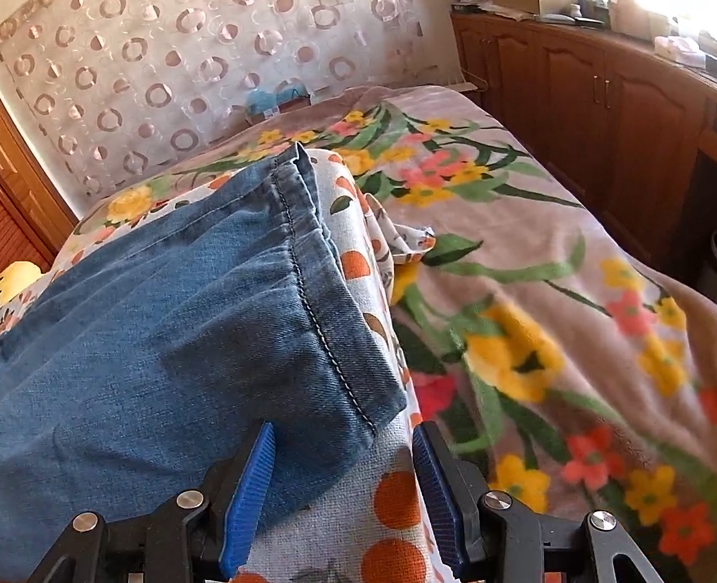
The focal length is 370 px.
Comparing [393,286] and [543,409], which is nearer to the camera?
[543,409]

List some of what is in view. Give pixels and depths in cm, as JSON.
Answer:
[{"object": "orange-print sheet", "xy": [376, 557], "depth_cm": 9.0}]

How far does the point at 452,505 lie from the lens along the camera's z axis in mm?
73

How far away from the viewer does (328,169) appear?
239mm

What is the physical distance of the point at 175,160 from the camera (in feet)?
5.74

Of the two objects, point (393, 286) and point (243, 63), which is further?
point (243, 63)

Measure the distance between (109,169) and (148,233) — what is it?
6.618 feet

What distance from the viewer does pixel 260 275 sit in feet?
0.53

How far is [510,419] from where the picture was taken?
34.5 cm

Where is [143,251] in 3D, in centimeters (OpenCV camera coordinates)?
(-14.5, -3.1, 21.9)

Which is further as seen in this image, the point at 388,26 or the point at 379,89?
the point at 388,26

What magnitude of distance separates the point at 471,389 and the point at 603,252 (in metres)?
0.32

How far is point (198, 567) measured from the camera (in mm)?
54

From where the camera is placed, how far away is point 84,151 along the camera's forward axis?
5.038ft

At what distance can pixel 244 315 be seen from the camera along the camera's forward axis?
14.0 cm

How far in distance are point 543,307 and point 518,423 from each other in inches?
6.32

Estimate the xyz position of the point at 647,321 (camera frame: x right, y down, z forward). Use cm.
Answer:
(37.2, 2.4, 36.4)

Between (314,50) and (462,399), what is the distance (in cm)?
177.8
